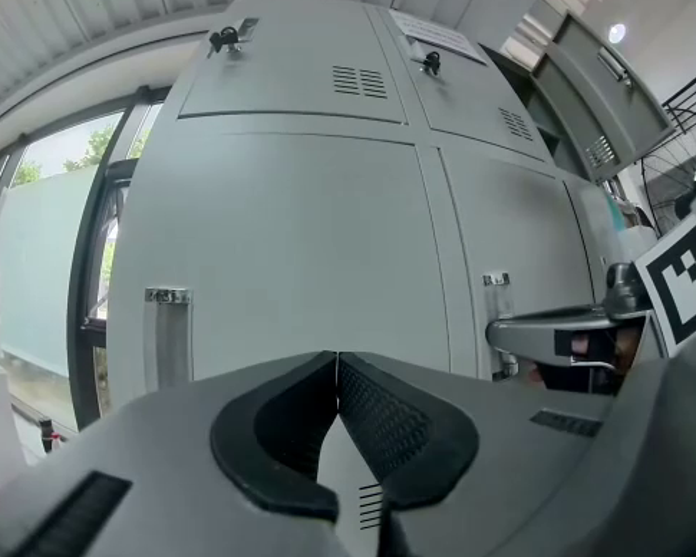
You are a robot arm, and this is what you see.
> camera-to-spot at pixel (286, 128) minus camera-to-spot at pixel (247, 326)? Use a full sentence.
The spot at pixel (286, 128) is more remote from the camera than the spot at pixel (247, 326) by 2.6 cm.
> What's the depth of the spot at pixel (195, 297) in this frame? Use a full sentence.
The spot at pixel (195, 297) appears at a camera distance of 14.4 cm.
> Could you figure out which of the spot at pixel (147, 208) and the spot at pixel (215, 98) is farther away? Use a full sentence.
Of the spot at pixel (147, 208) and the spot at pixel (215, 98), the one farther from the camera is the spot at pixel (215, 98).
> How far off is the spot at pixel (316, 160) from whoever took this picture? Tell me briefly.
The depth of the spot at pixel (316, 160) is 17.9 cm.
